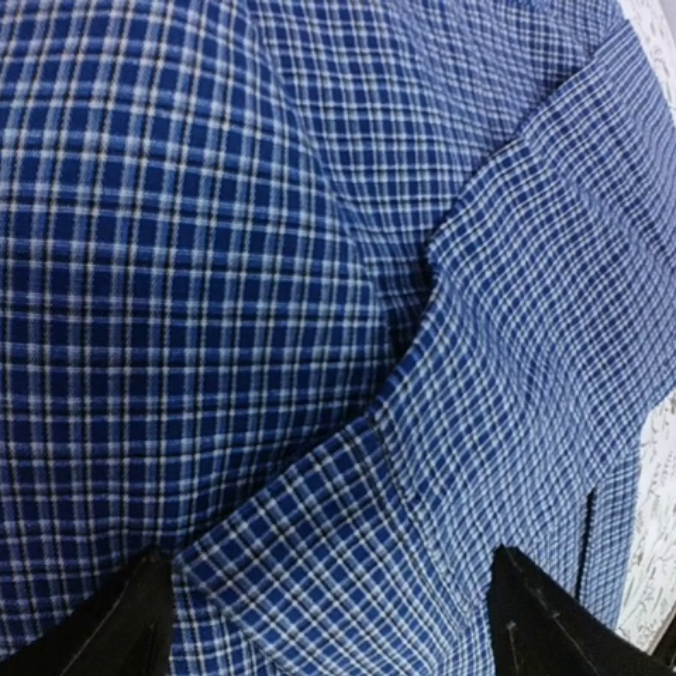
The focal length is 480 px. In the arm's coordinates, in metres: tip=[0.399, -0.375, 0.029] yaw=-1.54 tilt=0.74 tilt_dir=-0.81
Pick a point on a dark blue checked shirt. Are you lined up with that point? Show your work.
Dark blue checked shirt: pixel (292, 295)
Going straight down, the gripper lands at: (307, 558)
Offset right in the picture ≈ -0.005 m
Offset up in the picture ≈ 0.060 m
Picture right, in the arm's axes = (cos(yaw), sin(yaw)) = (cos(-1.54), sin(-1.54)) = (0.031, -1.000)
Picture up, in the arm's axes = (-sin(yaw), cos(yaw)) = (1.000, 0.031)
Move = offset right × picture right + offset up × picture up = -0.005 × (0.031, -1.000) + 0.060 × (1.000, 0.031) = (0.060, 0.007) m
Target = tip + move = (0.399, -0.375) + (0.060, 0.007) = (0.459, -0.368) m
Length of the move = √(0.060² + 0.007²) = 0.060 m
Lined up (within 0.02 m)? 0.060 ≥ 0.02, so no
